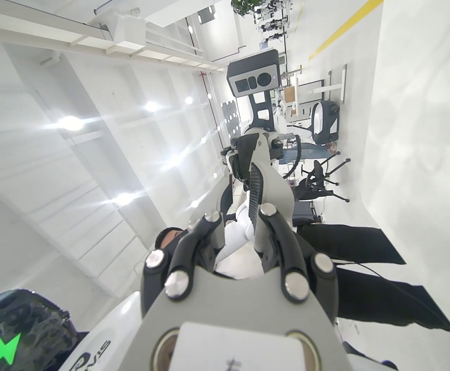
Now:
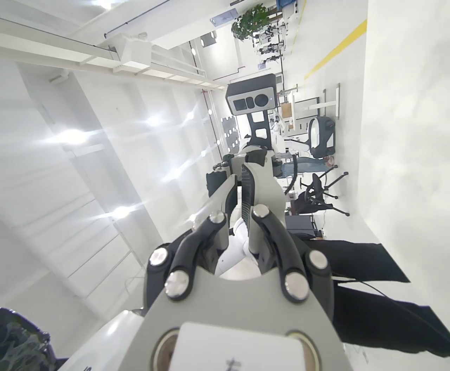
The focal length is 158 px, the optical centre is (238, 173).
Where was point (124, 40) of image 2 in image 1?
[116, 17]
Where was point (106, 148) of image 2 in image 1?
[105, 135]
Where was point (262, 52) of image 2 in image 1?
[264, 29]
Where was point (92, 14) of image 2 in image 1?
out of view
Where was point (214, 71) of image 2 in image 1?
[213, 51]
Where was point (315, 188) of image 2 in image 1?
[317, 175]
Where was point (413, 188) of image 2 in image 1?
[419, 175]
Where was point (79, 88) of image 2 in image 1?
[72, 71]
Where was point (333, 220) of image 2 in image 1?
[333, 206]
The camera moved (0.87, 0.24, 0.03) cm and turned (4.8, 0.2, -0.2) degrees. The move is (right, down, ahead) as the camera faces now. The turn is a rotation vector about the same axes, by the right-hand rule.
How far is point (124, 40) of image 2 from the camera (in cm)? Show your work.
Match in image 1: (116, 17)
Lens distortion: small
Without the rotation = (116, 17) rotated by (-4.8, -0.2, 0.2) degrees = (125, 40)
Disparity in x = 125 - 124 = 1 px, too small to triangulate
Depth ≈ 404.5 cm
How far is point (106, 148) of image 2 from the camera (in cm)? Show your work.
Match in image 1: (105, 135)
Lens distortion: small
Without the rotation = (105, 135) rotated by (-4.8, -0.2, 0.2) degrees = (106, 148)
Disparity in x = 106 - 106 = 0 px, too small to triangulate
Depth ≈ 391.5 cm
